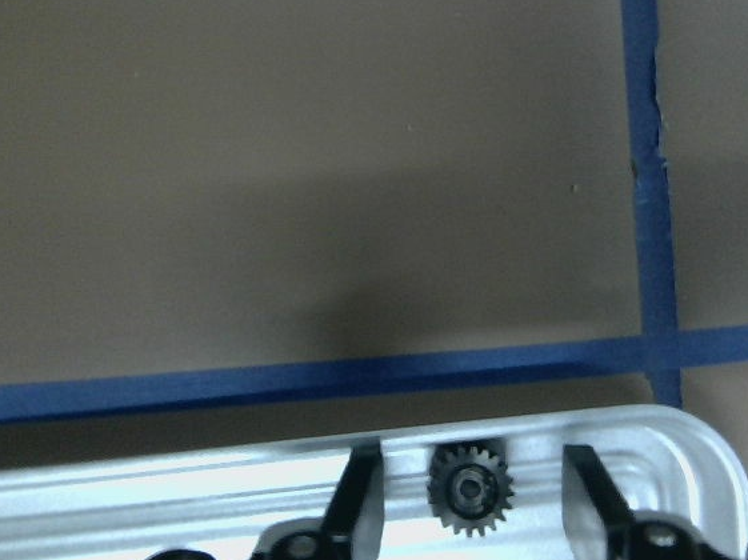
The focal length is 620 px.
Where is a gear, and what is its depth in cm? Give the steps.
Pixel: (468, 479)
Opposite edges: (470, 446), (470, 535)
Size in pixels = 535 − 446 = 89 px
Actual size ≈ 2.1 cm
Distance from the camera = focal length × actual size ÷ size in pixels = 620 × 2.1 ÷ 89 = 14.6 cm
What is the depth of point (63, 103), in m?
0.16
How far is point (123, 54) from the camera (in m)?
0.16
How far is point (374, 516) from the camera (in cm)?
14.1
